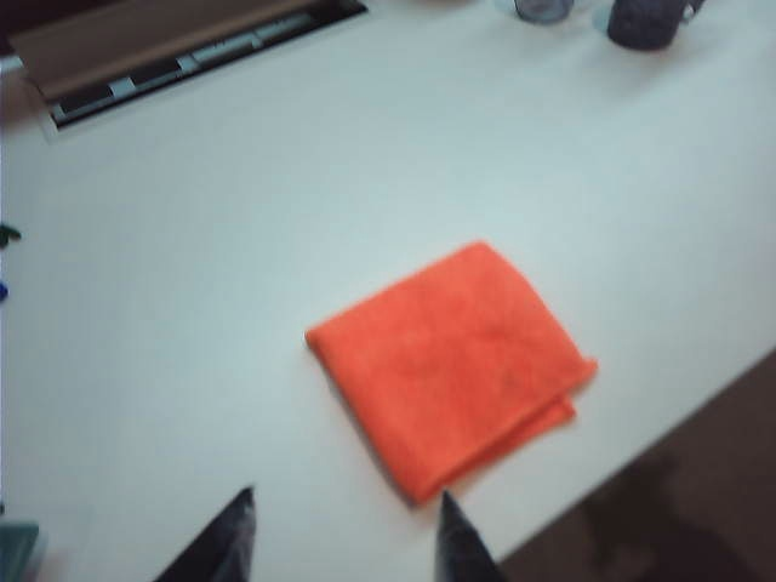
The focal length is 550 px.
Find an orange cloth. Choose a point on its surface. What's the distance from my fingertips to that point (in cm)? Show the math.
Where the fingertips would meet: at (344, 513), depth: about 9.5 cm
Orange cloth: at (455, 365), depth: about 37.4 cm
Ahead = object depth - fingertip depth = 37.4 - 9.5 = 27.9 cm
Right of the fingertips: about 4.8 cm
Down from the fingertips: about 1.2 cm
Distance = sqrt(ahead^2 + right^2 + down^2) = sqrt(27.9^2 + 4.8^2 + 1.2^2) = 28.3 cm
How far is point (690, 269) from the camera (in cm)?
43.5
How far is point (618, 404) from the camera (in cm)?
37.5
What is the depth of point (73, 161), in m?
0.534
